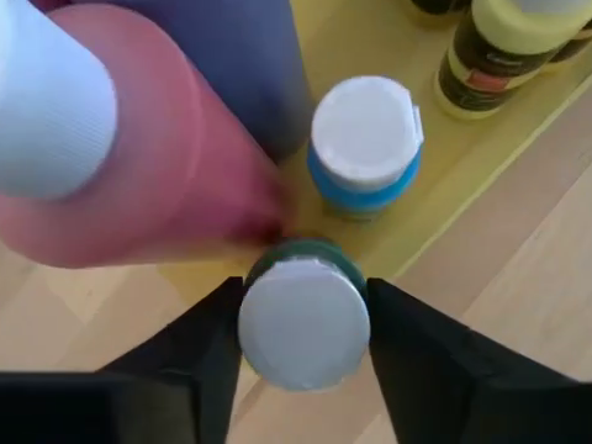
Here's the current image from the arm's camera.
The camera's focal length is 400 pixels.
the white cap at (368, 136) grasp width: 27 mm
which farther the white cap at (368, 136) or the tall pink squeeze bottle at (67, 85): the white cap
